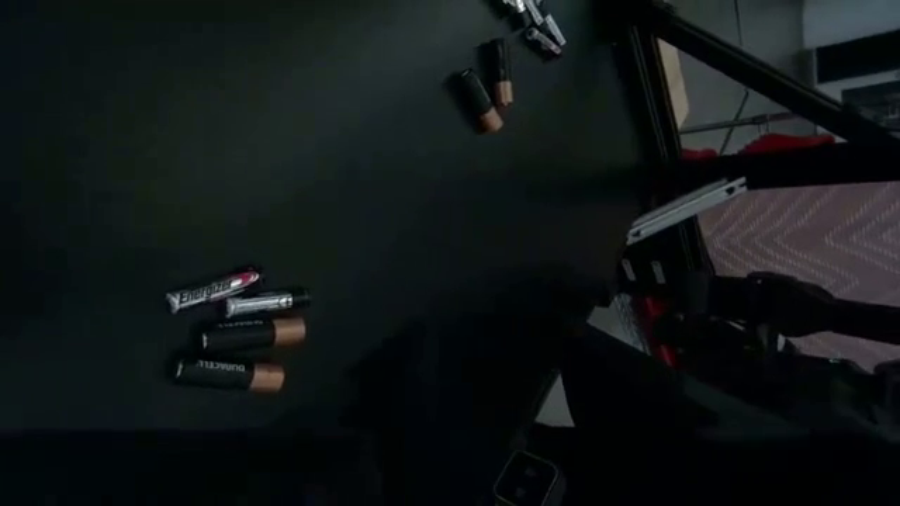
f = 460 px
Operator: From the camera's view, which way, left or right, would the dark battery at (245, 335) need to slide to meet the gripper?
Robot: right
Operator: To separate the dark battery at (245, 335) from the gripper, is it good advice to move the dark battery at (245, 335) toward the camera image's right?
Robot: no
